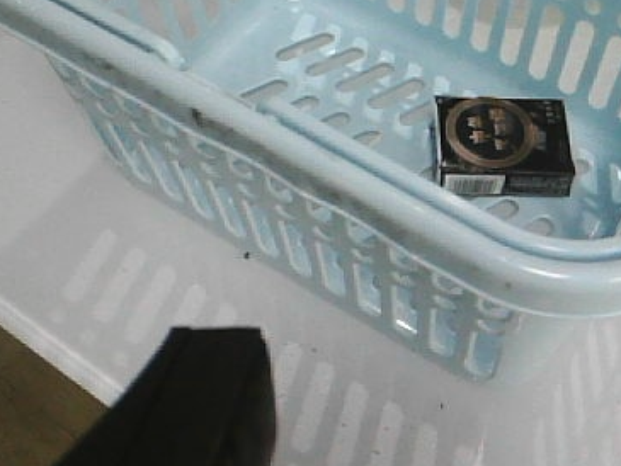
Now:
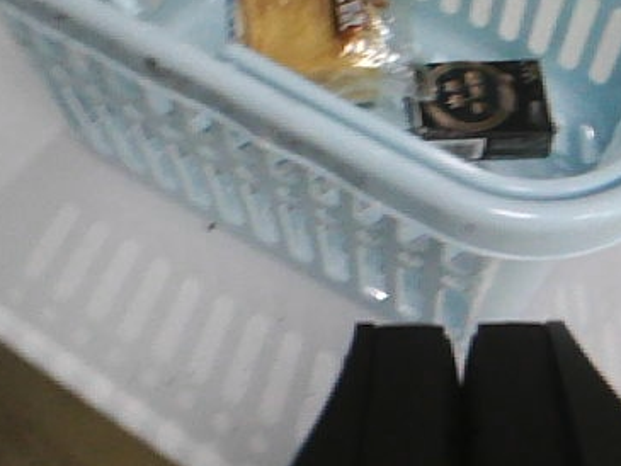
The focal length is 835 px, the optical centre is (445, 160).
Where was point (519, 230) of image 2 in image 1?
[556, 289]
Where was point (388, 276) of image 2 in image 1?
[421, 314]
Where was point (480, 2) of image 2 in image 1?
[509, 41]
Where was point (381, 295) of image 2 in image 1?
[413, 330]
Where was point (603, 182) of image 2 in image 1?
out of view
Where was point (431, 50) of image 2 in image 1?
[458, 85]
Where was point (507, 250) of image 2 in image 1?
[546, 309]
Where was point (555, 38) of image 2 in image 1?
[584, 78]
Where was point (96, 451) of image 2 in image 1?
hidden
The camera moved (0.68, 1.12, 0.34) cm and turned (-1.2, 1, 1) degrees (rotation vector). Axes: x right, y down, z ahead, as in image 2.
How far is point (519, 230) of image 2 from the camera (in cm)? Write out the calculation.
In image 1: (556, 289)
Lens distortion: small
Corrected for the turn = (556, 289) rotated by (1.2, -1, -1) degrees = (543, 269)
Shift in y = 269 − 230 = 39 px
Pixels from centre = 269 − 160 = 109 px
Depth = (focal length × move down − pixels from centre × move ahead) / shift = (835 × 1.12 − 109 × 0.34) / 39 = (935.2 − 37.06) / 39 = 898.14 / 39 = 23.0 cm
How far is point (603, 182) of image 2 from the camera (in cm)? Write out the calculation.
In image 1: out of view, so can't triangulate
Depth ≈ 23.5 cm
